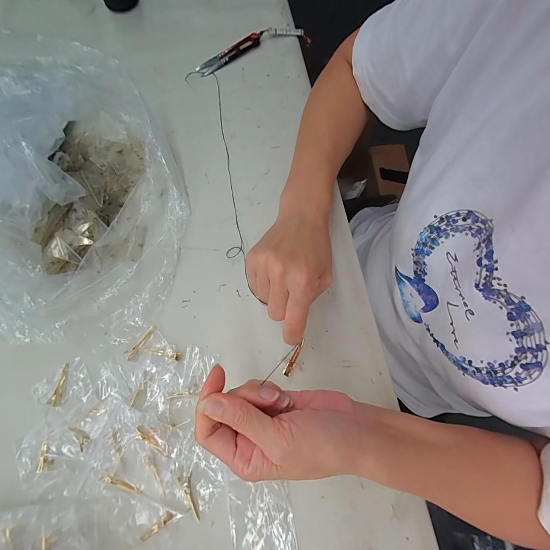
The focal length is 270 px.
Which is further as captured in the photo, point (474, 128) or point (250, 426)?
point (474, 128)

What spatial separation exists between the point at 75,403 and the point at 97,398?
0.025m

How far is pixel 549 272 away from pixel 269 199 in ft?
0.898

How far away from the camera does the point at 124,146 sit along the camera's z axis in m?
0.370

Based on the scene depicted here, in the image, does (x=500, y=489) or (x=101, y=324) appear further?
(x=101, y=324)

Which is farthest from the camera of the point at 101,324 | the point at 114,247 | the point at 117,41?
the point at 117,41

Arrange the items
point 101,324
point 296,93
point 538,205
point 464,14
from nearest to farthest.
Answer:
1. point 538,205
2. point 464,14
3. point 101,324
4. point 296,93

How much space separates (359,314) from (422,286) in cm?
7.2

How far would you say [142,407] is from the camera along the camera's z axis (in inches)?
11.18

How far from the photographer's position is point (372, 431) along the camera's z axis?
20.4 cm

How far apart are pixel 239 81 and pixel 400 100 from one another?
24.3 centimetres

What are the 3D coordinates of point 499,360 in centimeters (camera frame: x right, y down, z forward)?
(17.4, 6.6, 20.9)

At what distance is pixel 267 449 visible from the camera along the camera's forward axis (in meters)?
0.175

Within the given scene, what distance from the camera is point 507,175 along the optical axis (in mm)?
191

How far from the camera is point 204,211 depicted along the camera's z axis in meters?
0.348

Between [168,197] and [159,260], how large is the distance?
0.088 m

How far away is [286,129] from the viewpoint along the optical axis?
0.378 meters

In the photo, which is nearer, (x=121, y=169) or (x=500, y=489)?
(x=500, y=489)

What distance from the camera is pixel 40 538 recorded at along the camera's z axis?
252 mm

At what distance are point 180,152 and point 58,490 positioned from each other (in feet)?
1.331

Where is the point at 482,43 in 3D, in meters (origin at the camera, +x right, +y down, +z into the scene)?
(0.149, -0.166, 0.193)

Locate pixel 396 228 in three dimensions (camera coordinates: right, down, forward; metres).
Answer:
(0.138, -0.052, 0.306)

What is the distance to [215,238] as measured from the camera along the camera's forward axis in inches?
13.33
